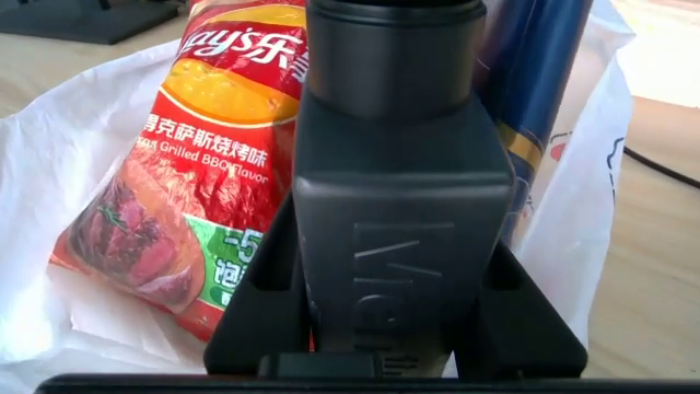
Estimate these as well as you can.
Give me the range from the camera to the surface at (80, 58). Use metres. roughly 0.456 metres
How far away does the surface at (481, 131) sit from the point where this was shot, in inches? roughly 2.4 inches
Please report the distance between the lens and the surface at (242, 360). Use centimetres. roughly 6.6 centimetres
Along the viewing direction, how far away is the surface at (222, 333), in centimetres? roughly 7.1 centimetres
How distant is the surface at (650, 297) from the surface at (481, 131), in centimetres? roughly 20.8 centimetres
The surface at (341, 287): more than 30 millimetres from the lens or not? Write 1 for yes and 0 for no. 1
